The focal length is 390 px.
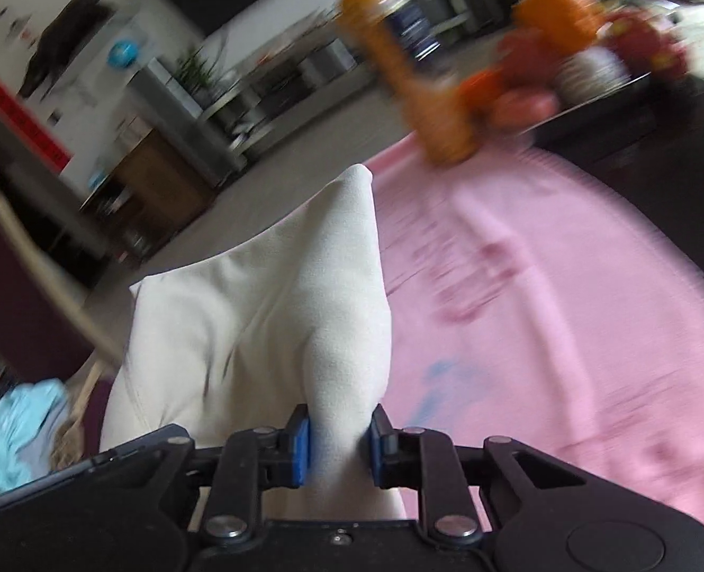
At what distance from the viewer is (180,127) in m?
2.102

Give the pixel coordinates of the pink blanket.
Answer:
[547,324]

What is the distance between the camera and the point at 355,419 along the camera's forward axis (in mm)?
120

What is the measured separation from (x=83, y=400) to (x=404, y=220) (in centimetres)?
62.4

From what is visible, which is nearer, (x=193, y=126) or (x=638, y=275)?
(x=638, y=275)

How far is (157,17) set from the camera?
5.795ft

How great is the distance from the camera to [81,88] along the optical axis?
1.924 m

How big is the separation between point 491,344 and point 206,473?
26.8 centimetres

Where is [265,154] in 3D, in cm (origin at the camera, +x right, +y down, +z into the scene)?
(-54.4, -84.9, 240.1)

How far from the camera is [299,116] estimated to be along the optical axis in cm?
222.8

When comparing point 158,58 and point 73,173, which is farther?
point 73,173

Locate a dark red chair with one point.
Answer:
(12, 282)

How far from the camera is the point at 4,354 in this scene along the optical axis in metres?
0.633

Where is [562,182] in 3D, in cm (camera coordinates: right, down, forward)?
(22.3, -11.4, 36.9)

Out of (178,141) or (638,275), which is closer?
(638,275)

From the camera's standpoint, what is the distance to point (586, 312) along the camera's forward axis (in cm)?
27.2

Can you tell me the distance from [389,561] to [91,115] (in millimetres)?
2942

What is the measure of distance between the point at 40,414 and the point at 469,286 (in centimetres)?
64.9

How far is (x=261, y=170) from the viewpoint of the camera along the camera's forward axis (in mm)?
2248
